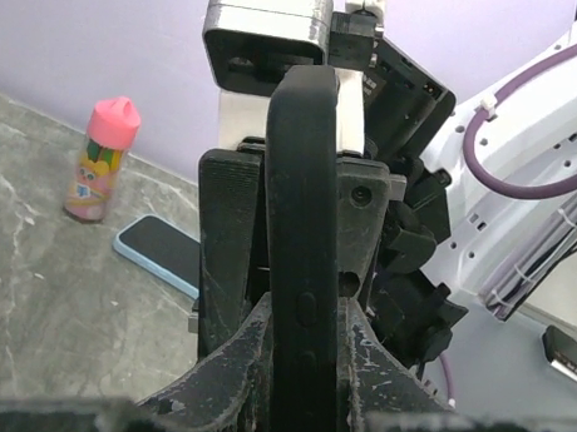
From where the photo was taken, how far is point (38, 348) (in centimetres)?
43.3

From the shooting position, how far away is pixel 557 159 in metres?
0.412

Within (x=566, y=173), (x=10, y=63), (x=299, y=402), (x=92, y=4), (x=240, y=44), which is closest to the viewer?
(x=299, y=402)

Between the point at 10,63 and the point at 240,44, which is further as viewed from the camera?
the point at 10,63

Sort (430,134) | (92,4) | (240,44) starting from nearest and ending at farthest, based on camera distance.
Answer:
1. (240,44)
2. (430,134)
3. (92,4)

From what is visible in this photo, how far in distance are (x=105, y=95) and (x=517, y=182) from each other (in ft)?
1.780

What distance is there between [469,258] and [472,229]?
0.084ft

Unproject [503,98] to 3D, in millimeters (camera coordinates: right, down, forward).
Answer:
(148, -81, 363)

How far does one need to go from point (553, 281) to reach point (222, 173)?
3.158 ft

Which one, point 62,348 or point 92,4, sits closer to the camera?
point 62,348

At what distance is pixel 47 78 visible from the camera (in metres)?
0.737

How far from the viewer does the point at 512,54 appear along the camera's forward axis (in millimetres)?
664

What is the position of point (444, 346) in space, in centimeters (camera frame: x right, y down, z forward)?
(14.6, 12.1, 48.7)

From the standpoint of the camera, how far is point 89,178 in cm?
54.7

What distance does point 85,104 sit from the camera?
74.9cm

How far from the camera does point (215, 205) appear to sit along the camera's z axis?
0.655ft

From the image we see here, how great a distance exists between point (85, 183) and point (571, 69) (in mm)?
439

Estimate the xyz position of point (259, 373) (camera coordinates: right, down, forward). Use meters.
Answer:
(-0.005, 0.027, 0.090)

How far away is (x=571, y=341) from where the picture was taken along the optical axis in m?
0.820

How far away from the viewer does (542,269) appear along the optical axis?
2.537 ft

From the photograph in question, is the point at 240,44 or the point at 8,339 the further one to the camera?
the point at 8,339

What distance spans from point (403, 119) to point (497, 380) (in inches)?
20.55
